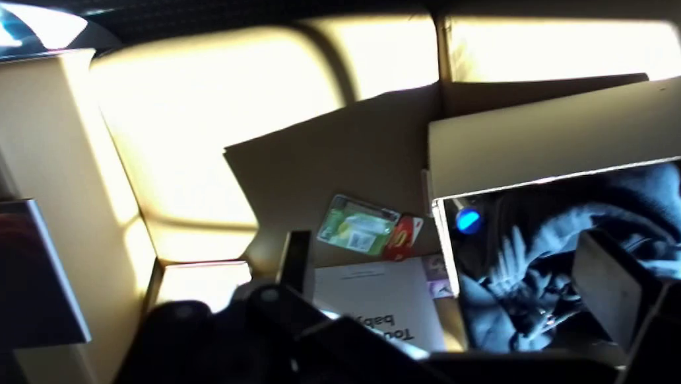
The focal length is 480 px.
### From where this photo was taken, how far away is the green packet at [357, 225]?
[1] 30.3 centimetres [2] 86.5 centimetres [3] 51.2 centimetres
2

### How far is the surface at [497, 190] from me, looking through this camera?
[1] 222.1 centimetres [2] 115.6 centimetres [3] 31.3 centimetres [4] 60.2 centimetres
4

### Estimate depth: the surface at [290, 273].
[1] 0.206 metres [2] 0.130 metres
2

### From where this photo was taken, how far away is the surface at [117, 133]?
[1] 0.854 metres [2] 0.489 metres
1

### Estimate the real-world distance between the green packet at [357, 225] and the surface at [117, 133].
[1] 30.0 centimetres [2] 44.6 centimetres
2

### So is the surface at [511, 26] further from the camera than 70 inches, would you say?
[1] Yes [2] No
2

